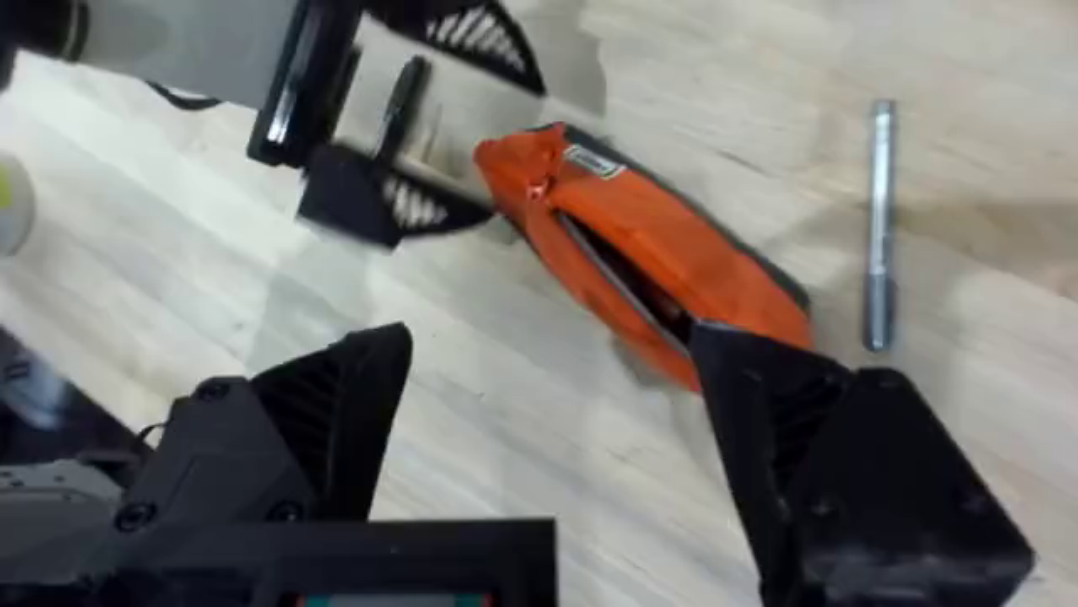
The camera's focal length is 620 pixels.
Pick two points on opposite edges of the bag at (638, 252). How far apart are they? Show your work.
True span ≈ 8.4 cm
Endpoints: (593, 312), (682, 196)
Span in pixels = √((682 − 593)² + (312 − 196)²) = 146 px
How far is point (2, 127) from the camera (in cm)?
64.5
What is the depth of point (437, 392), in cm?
47.4
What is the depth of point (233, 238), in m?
0.539
